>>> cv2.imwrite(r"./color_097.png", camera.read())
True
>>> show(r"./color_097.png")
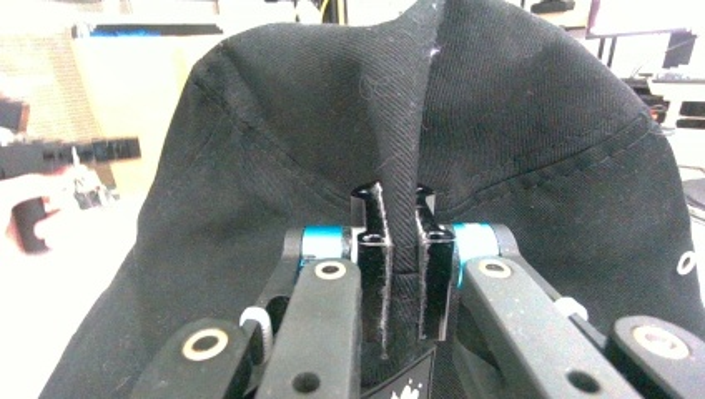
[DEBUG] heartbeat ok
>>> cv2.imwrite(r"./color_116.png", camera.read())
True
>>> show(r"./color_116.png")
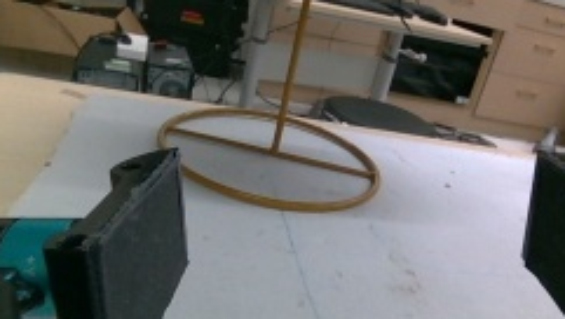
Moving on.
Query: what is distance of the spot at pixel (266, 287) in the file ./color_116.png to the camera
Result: 9.2 inches.
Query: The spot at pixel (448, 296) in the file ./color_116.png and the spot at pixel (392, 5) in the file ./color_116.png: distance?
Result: 65.9 inches.
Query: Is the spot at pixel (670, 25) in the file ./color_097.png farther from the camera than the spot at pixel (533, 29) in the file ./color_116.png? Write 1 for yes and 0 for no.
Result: 0
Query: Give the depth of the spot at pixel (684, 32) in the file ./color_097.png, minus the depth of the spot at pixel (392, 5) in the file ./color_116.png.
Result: -18.1 inches.
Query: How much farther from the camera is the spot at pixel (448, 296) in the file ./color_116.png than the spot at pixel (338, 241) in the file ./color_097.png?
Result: 6.6 inches.
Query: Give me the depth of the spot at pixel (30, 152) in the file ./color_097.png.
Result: 12.9 inches.
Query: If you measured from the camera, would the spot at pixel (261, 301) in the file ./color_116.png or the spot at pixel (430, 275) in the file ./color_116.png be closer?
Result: The spot at pixel (261, 301) in the file ./color_116.png.
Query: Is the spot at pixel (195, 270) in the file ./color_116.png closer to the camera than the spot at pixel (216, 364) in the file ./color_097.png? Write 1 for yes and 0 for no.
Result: 0
